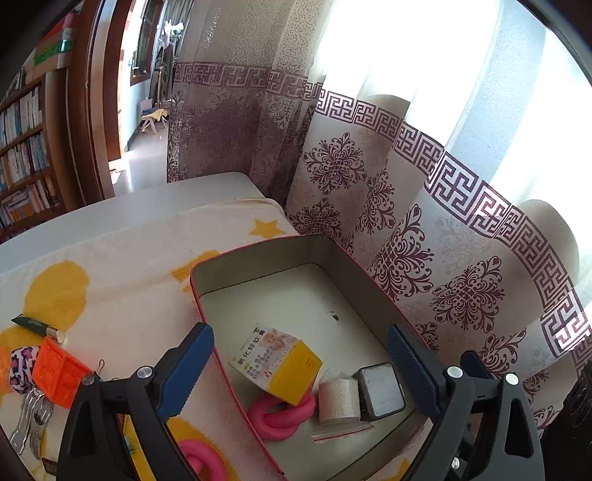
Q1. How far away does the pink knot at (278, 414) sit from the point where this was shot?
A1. ~0.162m

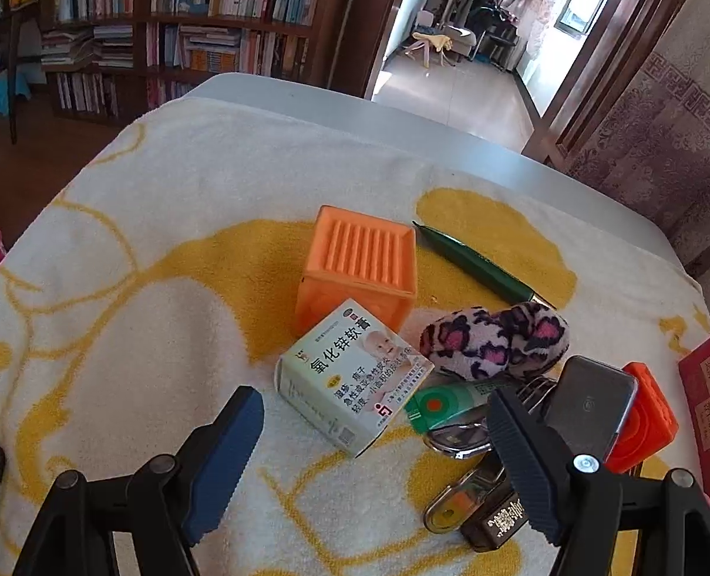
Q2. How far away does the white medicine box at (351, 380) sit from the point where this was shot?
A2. ~0.138m

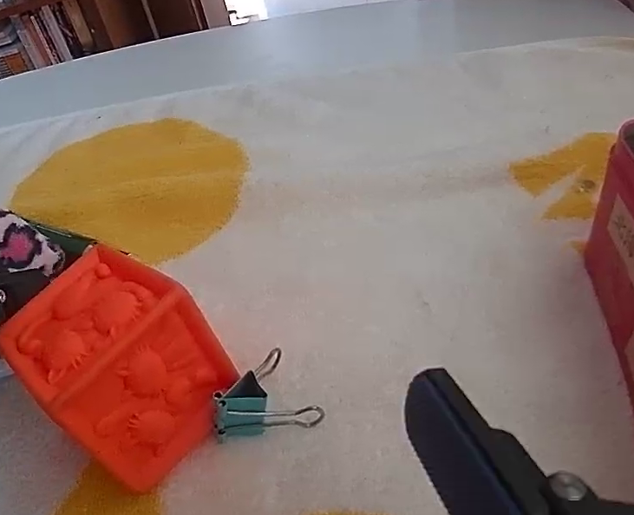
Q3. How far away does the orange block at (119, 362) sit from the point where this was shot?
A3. ~0.139m

